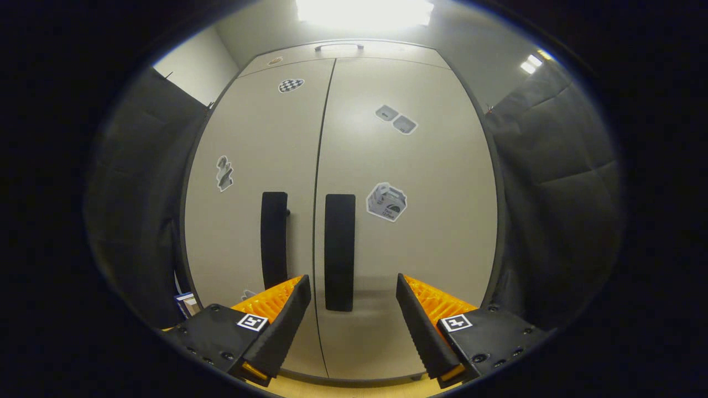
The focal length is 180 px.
the handle at x=340, y=203 broader than 2 centimetres
Return a boolean. true
From this vantage point, how far off is the handle at x=340, y=203 in centimeters? Use a full sentence. In this image, the depth of the handle at x=340, y=203 is roughly 17.9 centimetres.
